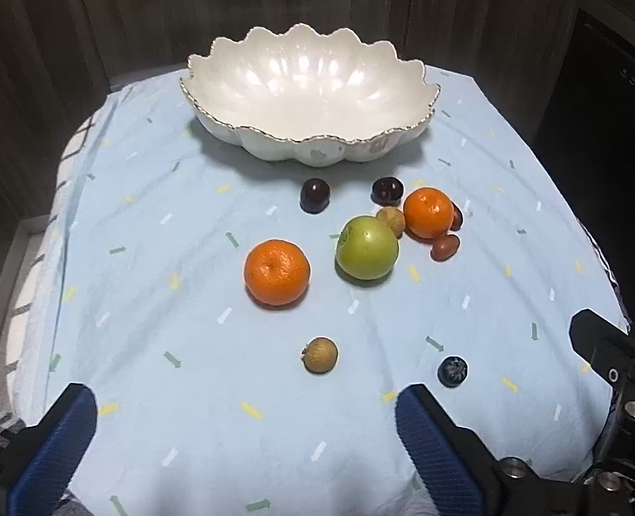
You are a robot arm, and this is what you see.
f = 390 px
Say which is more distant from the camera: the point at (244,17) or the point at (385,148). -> The point at (244,17).
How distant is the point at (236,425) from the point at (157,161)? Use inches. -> About 11 inches.
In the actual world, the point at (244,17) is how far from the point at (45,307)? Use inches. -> About 23 inches.
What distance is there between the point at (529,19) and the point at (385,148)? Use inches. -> About 26 inches.
